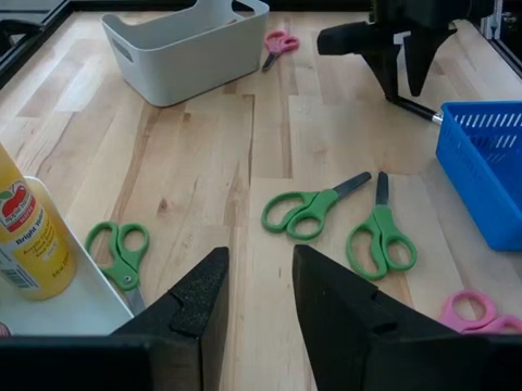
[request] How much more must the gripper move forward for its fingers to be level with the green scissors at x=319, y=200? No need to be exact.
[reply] 22 centimetres
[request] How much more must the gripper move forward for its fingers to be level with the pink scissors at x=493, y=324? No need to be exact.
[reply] 11 centimetres
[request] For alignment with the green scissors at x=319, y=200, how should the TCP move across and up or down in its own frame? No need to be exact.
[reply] Right 7 centimetres, down 6 centimetres
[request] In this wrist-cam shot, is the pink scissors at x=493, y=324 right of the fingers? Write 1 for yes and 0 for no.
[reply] 1
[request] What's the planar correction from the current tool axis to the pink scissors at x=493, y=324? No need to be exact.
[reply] Right 18 centimetres, down 12 centimetres
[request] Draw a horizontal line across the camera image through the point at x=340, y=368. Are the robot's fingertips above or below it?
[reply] Above
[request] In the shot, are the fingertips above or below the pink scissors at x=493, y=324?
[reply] Above
